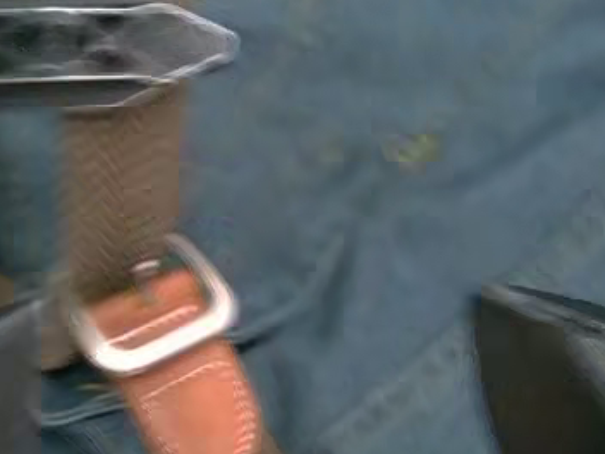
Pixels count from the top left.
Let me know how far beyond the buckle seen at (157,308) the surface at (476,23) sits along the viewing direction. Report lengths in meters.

~0.134 meters

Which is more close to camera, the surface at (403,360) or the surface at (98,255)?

the surface at (98,255)

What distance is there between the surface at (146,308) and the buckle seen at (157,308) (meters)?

~0.003 meters

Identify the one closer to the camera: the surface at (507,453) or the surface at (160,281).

the surface at (507,453)

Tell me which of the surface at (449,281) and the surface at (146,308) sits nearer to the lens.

the surface at (146,308)

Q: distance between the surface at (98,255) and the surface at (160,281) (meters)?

~0.019 meters

